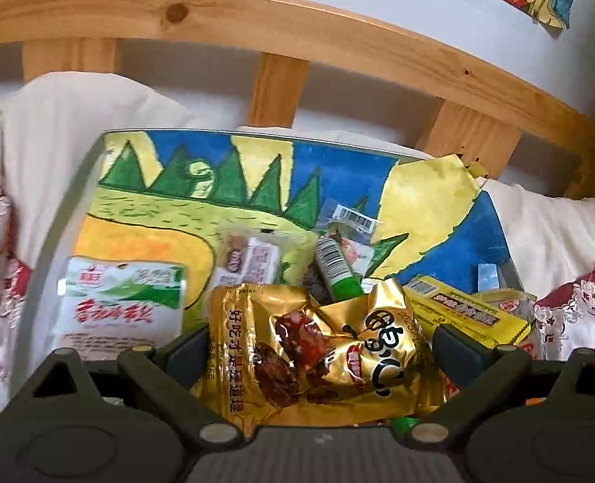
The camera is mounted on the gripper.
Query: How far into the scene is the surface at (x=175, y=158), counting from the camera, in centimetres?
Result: The depth is 29.1 centimetres.
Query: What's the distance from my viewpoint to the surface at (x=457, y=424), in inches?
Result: 2.3 inches, roughly.
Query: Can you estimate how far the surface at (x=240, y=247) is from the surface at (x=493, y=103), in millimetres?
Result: About 300 millimetres, straight-line.
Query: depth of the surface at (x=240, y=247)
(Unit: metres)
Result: Estimated at 0.230 metres.
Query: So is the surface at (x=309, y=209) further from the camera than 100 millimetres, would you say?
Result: yes
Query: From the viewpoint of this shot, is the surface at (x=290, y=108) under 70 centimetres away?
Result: yes
